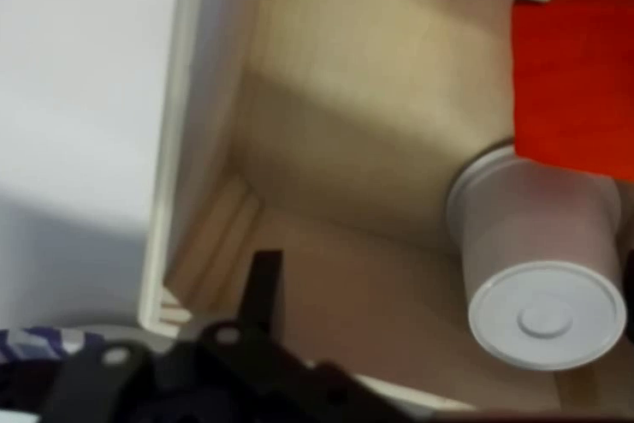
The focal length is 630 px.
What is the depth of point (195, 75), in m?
0.124
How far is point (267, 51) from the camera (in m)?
0.181
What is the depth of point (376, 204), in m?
0.204
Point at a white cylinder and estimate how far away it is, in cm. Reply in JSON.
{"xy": [534, 213], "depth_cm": 16.2}
